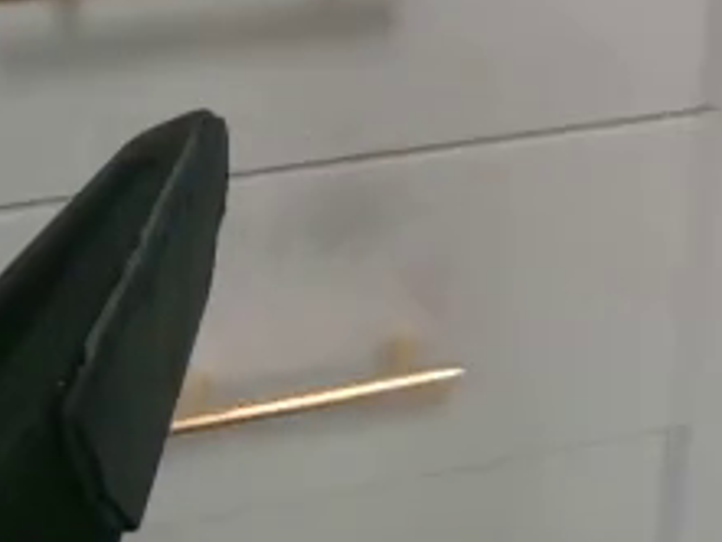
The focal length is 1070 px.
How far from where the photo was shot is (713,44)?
1.447ft

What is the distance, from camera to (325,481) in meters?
0.594

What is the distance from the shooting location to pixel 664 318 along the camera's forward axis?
1.793 feet

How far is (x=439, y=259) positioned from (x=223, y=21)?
0.155 m

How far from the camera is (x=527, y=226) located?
1.626 ft

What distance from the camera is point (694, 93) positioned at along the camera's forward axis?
0.458 metres

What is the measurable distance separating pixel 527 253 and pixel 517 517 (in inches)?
8.04

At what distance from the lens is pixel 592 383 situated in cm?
57.3

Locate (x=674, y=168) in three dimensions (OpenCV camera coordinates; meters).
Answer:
(0.147, -0.048, 0.483)

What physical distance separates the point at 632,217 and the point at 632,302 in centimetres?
5.7

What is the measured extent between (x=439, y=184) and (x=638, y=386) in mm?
188

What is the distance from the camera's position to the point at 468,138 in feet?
1.518

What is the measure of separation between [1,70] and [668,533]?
0.483 meters

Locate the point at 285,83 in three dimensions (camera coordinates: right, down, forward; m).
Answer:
(-0.028, -0.075, 0.434)

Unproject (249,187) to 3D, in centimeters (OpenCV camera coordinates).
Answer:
(-4.5, -3.6, 46.6)

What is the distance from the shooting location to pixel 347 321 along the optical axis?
52.1 cm

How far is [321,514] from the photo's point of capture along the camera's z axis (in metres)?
0.613

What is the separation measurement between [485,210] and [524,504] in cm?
22.4
